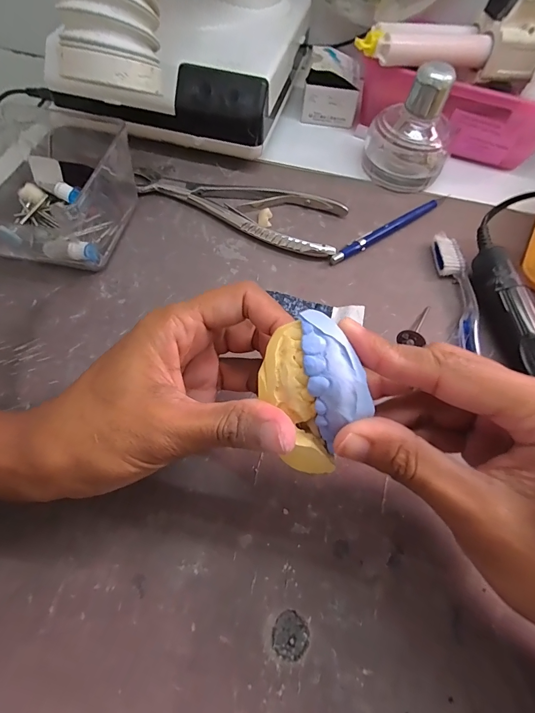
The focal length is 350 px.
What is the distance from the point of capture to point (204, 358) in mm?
184

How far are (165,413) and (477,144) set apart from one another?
0.382 meters

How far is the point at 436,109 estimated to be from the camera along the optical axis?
28.3 centimetres

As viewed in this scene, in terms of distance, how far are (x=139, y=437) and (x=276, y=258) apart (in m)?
0.184

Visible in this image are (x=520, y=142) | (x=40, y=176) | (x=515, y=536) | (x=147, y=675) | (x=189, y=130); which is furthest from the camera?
(x=520, y=142)

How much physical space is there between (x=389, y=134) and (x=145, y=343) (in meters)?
0.297

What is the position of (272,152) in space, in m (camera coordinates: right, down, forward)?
(0.004, -0.196, 0.338)

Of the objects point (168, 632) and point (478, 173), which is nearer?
point (168, 632)

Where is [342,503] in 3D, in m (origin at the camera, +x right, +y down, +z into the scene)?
(0.041, 0.082, 0.195)

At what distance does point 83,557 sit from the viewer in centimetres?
17.6

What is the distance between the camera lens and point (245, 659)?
6.36 inches

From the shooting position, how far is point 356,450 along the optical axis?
5.28 inches

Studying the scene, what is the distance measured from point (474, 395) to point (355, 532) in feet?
0.352

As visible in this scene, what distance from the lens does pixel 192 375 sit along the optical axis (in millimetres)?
183

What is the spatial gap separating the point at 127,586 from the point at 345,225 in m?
0.289

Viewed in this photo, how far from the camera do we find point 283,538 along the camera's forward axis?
185 millimetres

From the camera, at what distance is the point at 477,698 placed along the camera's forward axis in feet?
0.523

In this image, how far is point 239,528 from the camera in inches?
7.33

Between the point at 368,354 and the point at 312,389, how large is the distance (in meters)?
0.026

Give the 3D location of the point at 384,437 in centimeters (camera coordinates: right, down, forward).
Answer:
(4.4, 3.1, 13.2)

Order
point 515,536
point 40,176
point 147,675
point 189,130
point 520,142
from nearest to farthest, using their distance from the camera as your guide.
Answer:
point 515,536 → point 147,675 → point 40,176 → point 189,130 → point 520,142

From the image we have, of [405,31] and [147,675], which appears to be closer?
[147,675]
